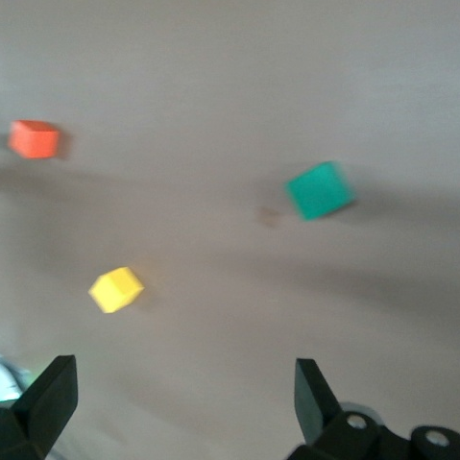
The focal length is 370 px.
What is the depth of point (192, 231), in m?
0.553
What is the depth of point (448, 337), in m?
0.409
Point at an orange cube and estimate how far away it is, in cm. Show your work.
Position in the image: (33, 138)
Edge pixels: (10, 139), (57, 139)
Apparent size = 57 − 10 = 47 px
Actual size ≈ 8.1 cm
Distance = focal length × actual size / apparent size = 370 × 8.1 / 47 = 63.8 cm
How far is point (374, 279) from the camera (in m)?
0.435
